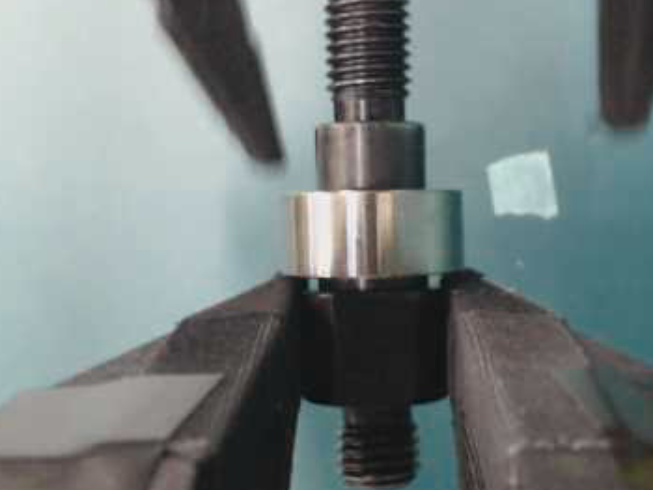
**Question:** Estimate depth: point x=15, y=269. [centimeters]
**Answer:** 20.8 centimeters

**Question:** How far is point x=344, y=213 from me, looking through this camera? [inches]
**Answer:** 5.6 inches

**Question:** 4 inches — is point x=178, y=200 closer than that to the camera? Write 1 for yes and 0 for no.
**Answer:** 0

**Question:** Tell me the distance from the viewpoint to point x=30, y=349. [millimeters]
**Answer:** 204 millimeters

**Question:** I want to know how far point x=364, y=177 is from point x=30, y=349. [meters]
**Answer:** 0.083 meters

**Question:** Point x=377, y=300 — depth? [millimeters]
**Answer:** 143 millimeters

